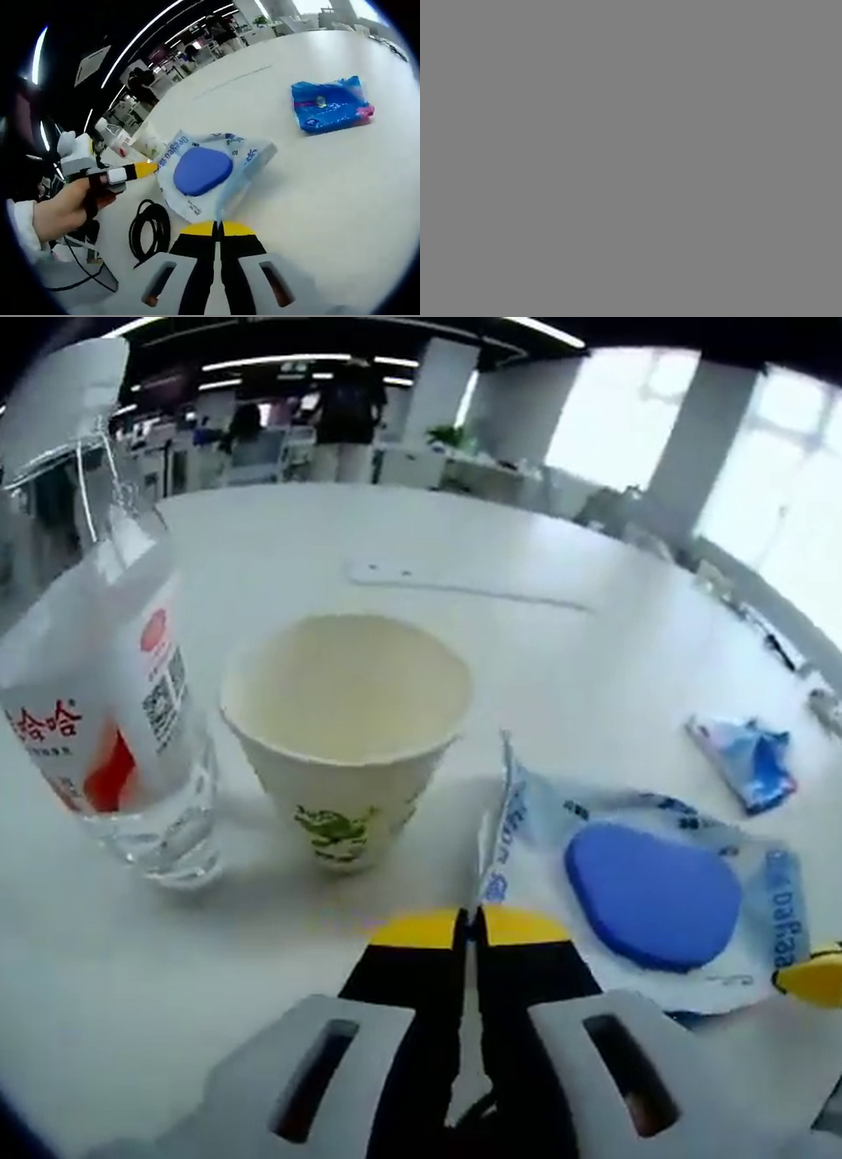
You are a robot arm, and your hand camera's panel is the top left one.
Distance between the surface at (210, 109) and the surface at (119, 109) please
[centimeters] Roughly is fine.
That's roughly 570 cm.

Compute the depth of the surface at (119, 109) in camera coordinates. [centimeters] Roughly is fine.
Looks like 416 cm.

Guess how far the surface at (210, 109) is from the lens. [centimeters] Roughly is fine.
32 cm from the camera.

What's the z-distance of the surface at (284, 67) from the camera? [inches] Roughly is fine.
It's roughly 11 in from the lens.

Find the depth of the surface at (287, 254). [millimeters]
Looks like 89 mm.

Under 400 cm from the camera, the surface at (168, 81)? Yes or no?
Yes

